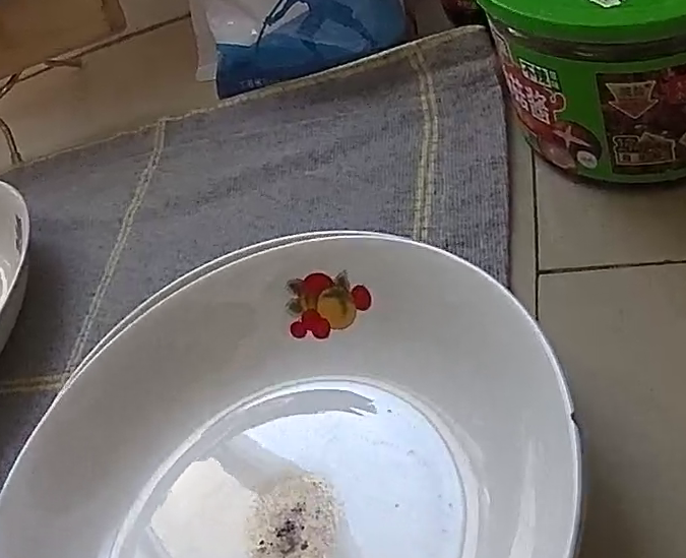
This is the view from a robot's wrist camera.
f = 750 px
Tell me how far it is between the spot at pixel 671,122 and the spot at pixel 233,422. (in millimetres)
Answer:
167 millimetres.
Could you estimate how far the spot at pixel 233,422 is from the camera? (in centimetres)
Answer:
20.9 centimetres.
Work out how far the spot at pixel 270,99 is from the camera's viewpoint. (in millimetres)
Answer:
363 millimetres.
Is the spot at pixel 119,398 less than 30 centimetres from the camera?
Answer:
Yes.
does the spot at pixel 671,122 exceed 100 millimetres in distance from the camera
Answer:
Yes.
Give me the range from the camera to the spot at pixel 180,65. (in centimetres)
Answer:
43.6 centimetres.
